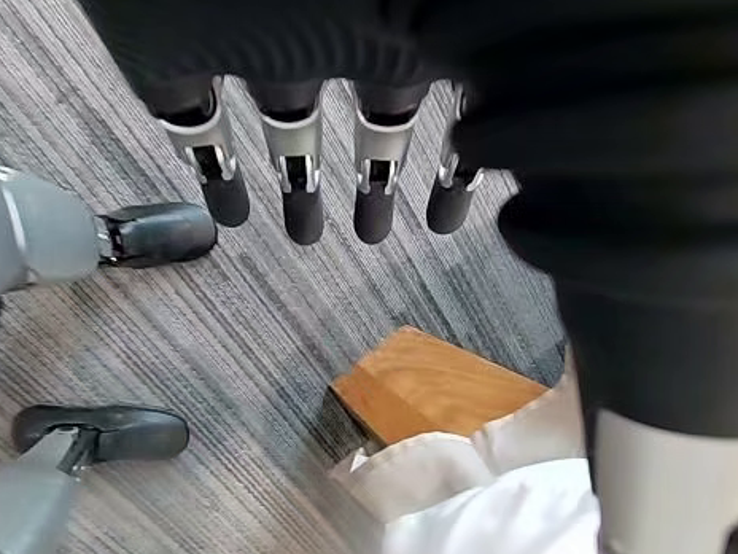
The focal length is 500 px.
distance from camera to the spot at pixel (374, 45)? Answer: roughly 2.8 inches
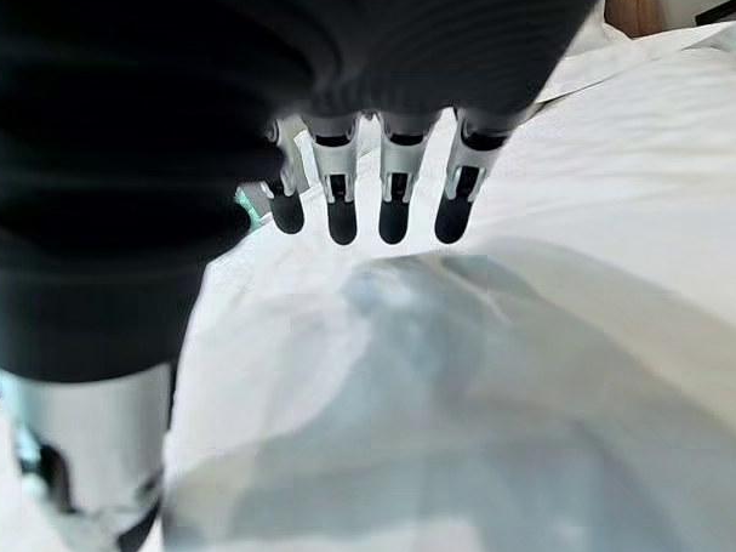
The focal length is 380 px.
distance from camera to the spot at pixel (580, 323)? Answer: roughly 5.0 inches
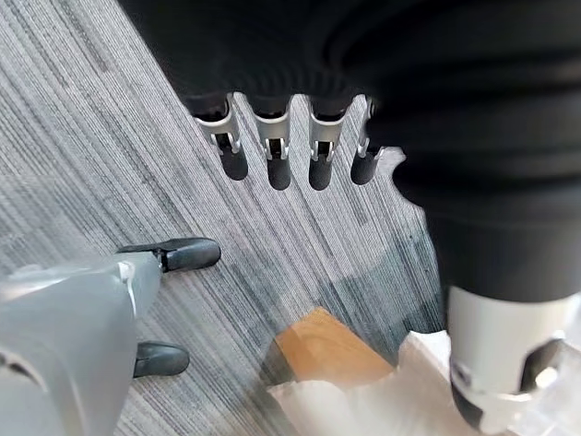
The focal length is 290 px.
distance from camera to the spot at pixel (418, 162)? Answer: roughly 2.5 inches
